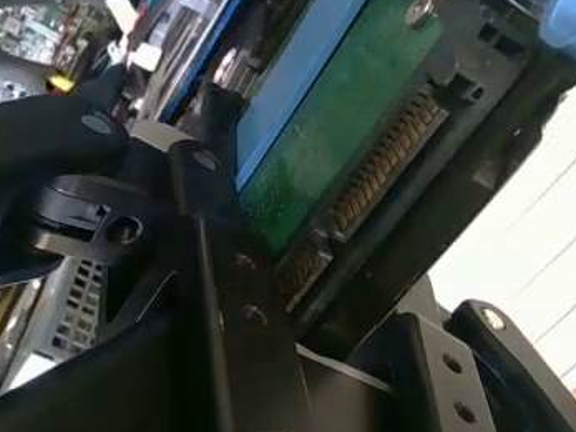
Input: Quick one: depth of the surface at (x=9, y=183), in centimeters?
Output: 9 cm.
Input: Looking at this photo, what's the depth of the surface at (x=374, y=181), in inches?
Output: 4 in.
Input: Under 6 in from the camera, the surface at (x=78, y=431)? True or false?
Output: True.
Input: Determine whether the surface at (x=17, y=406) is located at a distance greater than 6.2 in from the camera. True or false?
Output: False.
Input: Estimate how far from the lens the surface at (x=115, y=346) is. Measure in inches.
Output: 3 in.
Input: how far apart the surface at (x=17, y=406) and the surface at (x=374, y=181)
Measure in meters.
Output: 0.06 m.
